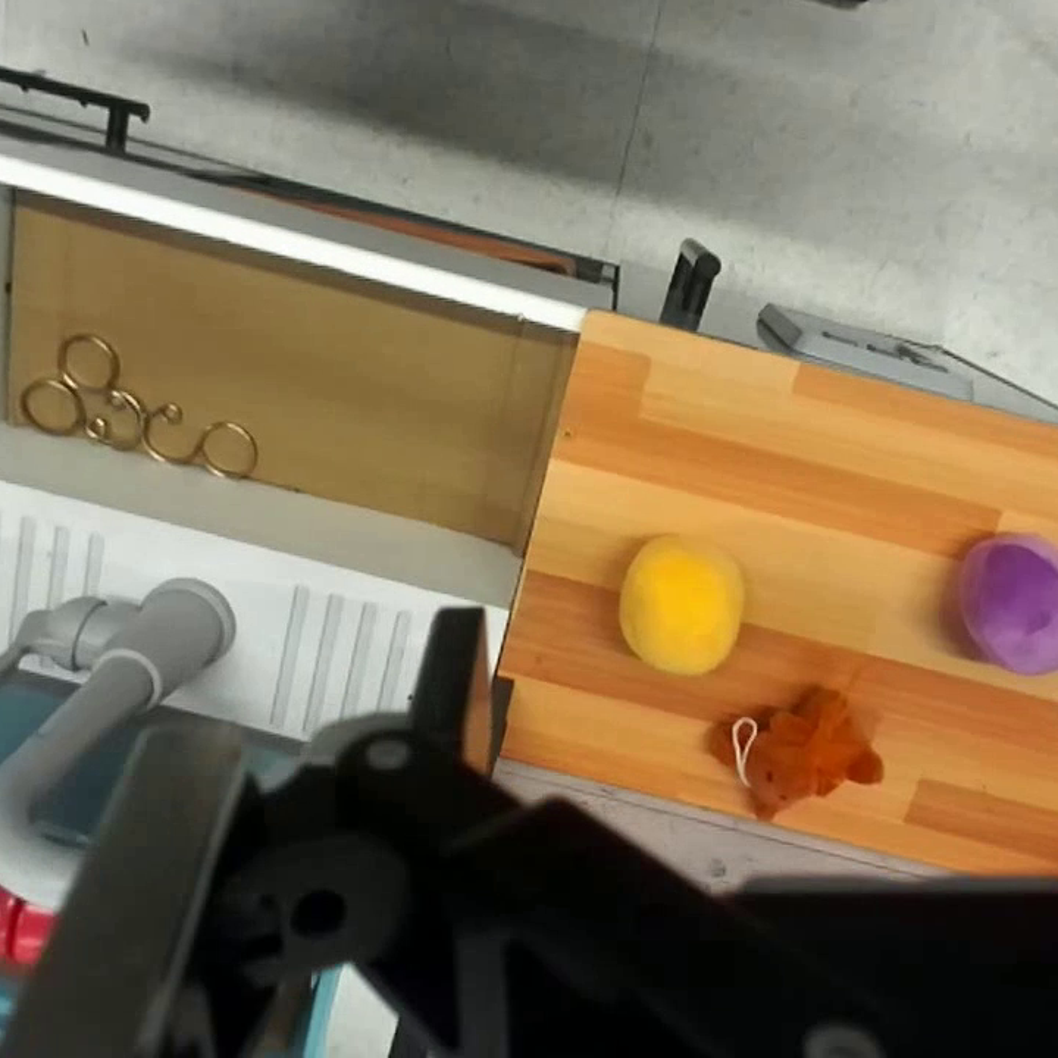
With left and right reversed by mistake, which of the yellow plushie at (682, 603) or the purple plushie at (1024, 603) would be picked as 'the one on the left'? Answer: the purple plushie
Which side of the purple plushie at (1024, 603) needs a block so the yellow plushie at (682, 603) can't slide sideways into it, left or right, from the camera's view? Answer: left
